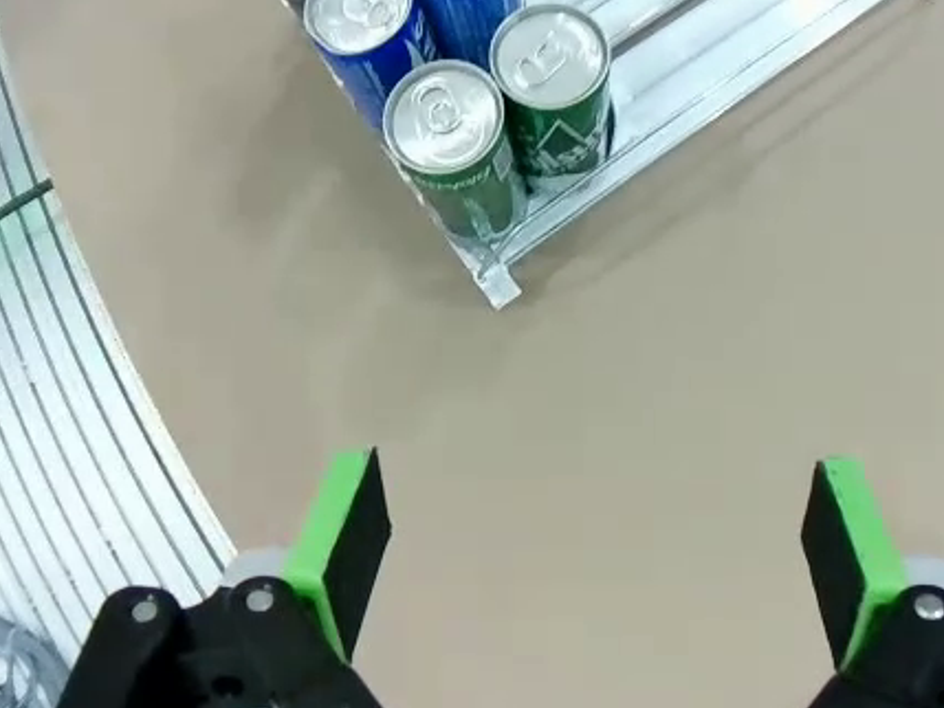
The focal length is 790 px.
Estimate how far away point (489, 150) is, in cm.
32.7
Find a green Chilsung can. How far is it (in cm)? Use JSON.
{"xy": [443, 117], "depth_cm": 33.0}
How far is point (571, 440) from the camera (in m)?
0.438
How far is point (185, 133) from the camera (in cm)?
48.7
